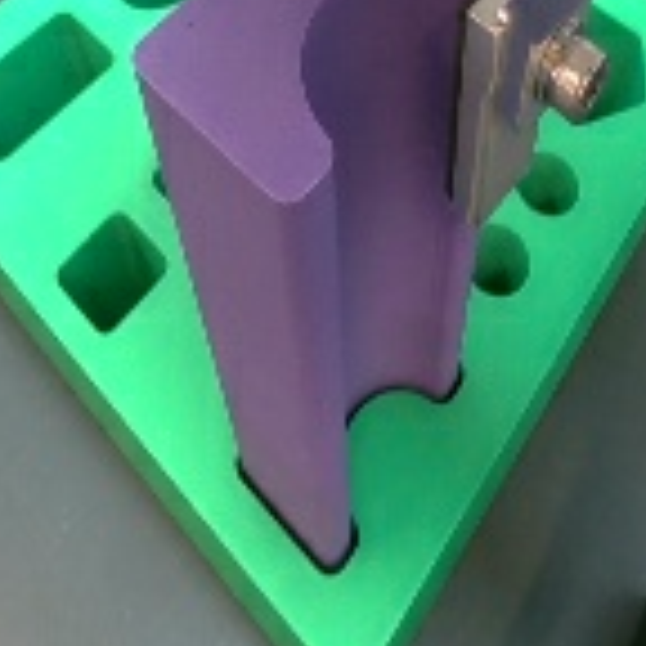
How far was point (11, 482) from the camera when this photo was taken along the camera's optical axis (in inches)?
9.91

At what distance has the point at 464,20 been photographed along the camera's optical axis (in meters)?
0.10

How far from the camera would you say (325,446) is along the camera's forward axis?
14.6cm

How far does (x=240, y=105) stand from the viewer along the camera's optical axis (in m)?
0.10

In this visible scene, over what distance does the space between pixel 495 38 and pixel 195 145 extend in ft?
0.15

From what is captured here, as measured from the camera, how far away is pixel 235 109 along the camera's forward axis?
0.10 meters

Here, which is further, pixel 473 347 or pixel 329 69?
pixel 473 347

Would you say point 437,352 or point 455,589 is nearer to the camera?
point 437,352

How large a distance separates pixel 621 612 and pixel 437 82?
0.16 m

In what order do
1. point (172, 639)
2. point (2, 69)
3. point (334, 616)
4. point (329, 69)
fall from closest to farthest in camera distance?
point (329, 69) → point (334, 616) → point (172, 639) → point (2, 69)

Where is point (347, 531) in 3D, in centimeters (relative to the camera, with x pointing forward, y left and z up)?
(18.4, -0.7, -4.0)

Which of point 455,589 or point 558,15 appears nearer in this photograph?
point 558,15

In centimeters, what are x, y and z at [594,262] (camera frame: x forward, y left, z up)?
(22.1, -8.8, 1.5)

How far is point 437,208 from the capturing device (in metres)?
0.15

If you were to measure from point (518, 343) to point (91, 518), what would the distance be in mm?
148

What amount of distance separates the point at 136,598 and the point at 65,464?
4.6 cm

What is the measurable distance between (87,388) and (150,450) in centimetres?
3.7

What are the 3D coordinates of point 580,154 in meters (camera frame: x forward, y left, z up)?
(0.238, -0.091, 0.044)

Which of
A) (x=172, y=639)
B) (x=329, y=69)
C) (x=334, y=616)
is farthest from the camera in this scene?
(x=172, y=639)

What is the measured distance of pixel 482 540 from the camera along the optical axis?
0.780 feet

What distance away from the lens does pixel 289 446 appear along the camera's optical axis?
0.498 feet

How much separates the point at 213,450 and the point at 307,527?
0.04m

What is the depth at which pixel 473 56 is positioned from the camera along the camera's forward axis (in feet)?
0.33
